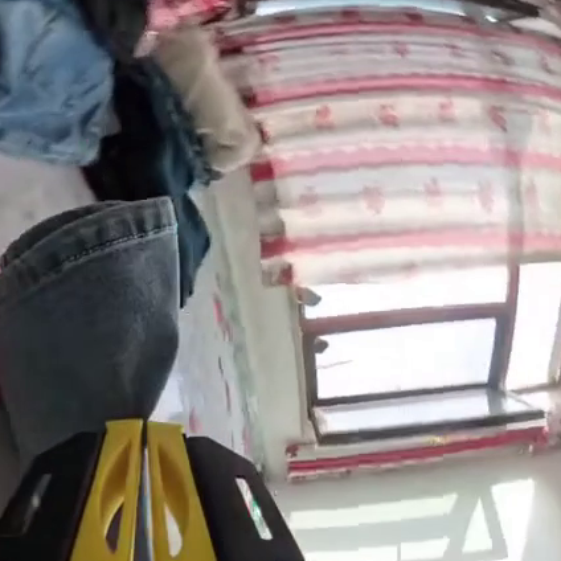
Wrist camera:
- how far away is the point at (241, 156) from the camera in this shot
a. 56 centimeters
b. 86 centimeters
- b.
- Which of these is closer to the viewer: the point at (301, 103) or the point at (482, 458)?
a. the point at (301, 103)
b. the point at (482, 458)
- a.
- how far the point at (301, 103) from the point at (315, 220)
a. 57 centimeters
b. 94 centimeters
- a.
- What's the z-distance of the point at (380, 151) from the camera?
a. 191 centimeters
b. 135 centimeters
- a.
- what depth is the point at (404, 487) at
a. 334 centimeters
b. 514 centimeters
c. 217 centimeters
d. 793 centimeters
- c.
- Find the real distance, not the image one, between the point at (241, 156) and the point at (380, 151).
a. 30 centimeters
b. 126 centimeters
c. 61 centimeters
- b.
